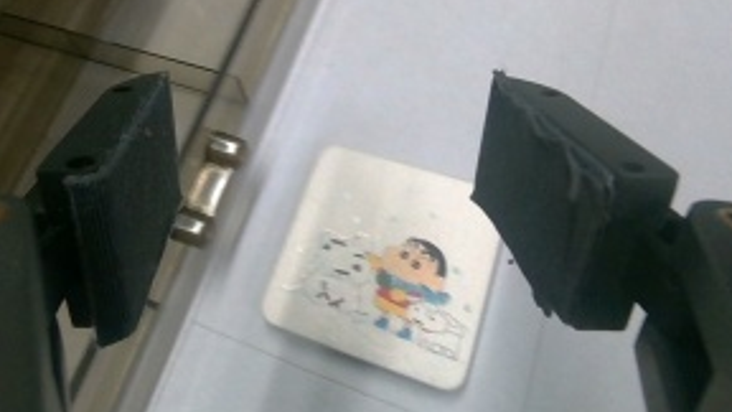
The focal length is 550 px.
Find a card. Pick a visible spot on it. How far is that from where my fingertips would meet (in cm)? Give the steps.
Where the fingertips would meet: at (316, 144), depth ≈ 10.8 cm
Card: at (379, 283), depth ≈ 15.7 cm
Ahead = object depth − fingertip depth = 15.7 − 10.8 = 4.9 cm
Right of the fingertips ≈ 2.0 cm
Down from the fingertips ≈ 3.7 cm
Straight-line distance = √(ahead² + right² + down²) = √(4.9² + 2.0² + 3.7²) = 6.5 cm
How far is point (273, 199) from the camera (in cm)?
17.3
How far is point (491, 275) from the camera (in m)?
0.154
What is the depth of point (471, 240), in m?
0.158
